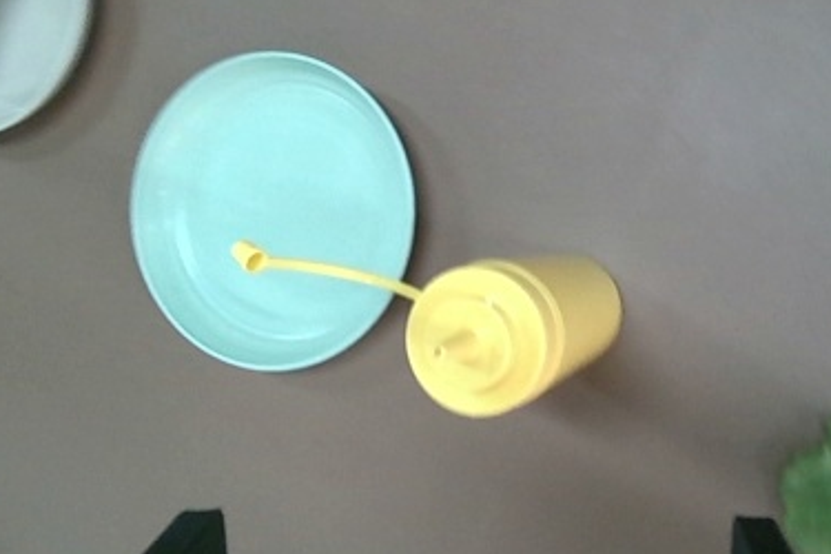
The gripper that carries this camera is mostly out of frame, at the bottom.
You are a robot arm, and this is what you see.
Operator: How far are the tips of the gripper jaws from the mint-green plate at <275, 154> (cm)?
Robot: 43.2 cm
